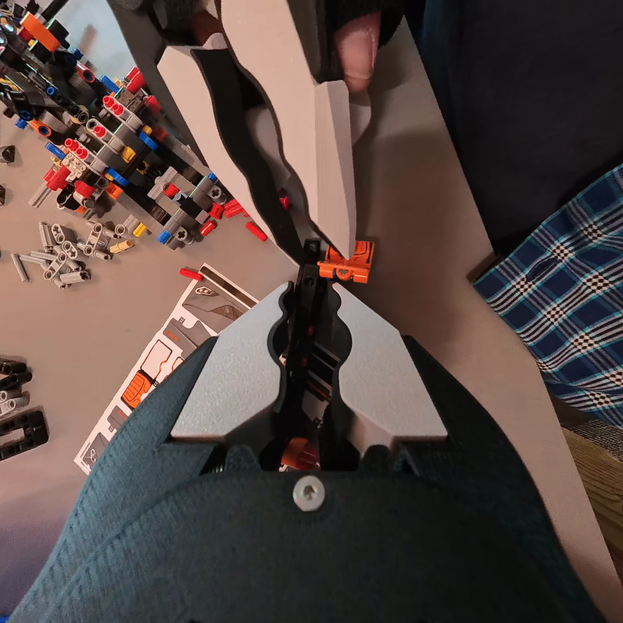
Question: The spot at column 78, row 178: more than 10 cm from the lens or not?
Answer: Yep

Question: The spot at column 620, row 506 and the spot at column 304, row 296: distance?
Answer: 59.3 cm

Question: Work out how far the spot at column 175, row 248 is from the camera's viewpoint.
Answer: 16.5 cm

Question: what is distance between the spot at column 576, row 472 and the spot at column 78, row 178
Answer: 31.8 cm

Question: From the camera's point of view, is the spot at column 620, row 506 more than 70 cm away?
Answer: Nope

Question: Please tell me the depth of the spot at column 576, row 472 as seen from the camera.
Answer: 12.8 cm

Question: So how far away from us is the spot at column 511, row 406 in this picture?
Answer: 13.5 cm

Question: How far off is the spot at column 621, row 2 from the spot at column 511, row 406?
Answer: 16.2 cm

